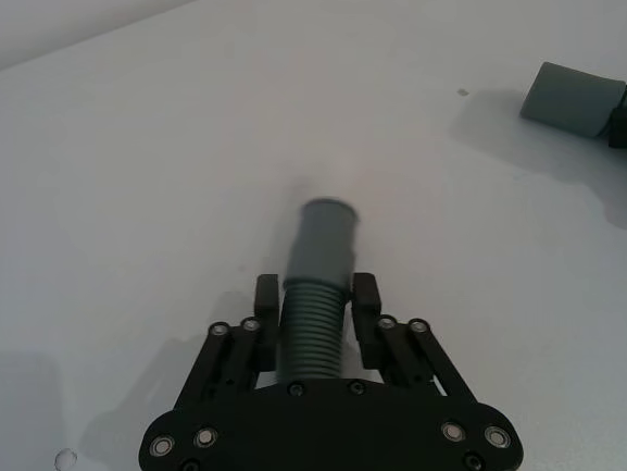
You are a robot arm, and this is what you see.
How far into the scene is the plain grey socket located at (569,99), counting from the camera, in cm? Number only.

20.8

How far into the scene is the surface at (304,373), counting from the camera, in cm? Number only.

14.0

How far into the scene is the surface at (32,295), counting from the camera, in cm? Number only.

16.0

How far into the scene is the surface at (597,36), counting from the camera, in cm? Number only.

27.8

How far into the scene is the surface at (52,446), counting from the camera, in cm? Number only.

13.4

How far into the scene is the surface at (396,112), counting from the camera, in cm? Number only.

21.4

